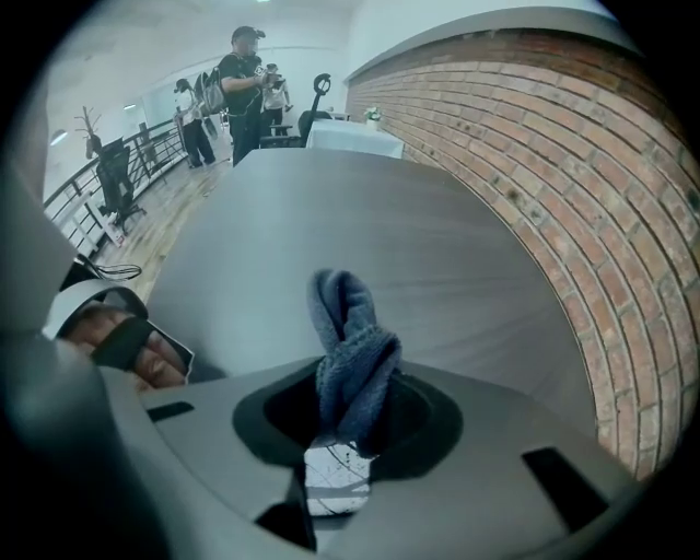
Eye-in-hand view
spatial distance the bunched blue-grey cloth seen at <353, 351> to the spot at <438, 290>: 16.6 centimeters
